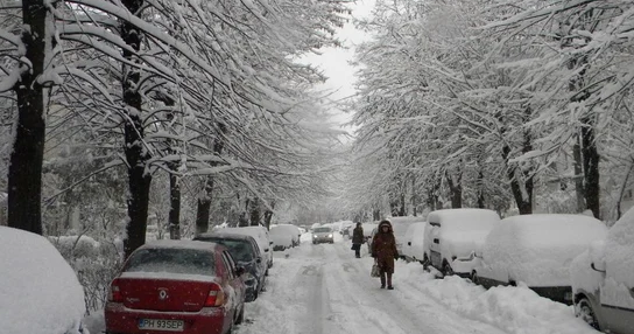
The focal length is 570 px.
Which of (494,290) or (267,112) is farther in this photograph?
(494,290)

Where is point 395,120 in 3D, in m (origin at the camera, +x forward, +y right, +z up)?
(24.21, 3.38, 1.97)

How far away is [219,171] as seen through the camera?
11992mm

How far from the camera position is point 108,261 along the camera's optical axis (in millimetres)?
19398

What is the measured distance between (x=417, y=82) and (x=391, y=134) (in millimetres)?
2811

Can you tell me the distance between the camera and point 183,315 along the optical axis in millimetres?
7283

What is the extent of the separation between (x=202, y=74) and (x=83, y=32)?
1.87 metres

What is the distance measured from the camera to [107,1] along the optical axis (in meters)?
8.53

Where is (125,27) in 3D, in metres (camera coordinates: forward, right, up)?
(10.68, -3.50, 2.55)

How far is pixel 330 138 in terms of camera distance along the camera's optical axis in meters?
17.1

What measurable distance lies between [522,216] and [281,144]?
6.01 meters

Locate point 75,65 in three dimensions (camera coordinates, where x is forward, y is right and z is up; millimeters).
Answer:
(9018, -3713, 1551)

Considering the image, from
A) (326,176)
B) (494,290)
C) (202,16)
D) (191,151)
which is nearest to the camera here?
(202,16)

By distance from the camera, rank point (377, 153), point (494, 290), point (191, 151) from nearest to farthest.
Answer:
point (494, 290) → point (191, 151) → point (377, 153)

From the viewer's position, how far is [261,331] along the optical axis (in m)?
9.52

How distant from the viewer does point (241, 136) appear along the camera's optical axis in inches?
423

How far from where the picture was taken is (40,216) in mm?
7520

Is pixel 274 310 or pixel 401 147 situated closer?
pixel 274 310

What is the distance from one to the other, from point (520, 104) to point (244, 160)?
9922 millimetres

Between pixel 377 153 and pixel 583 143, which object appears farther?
pixel 377 153

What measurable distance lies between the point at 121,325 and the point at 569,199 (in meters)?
36.6

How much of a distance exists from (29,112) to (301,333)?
5.06 metres

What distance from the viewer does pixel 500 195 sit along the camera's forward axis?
32444 mm
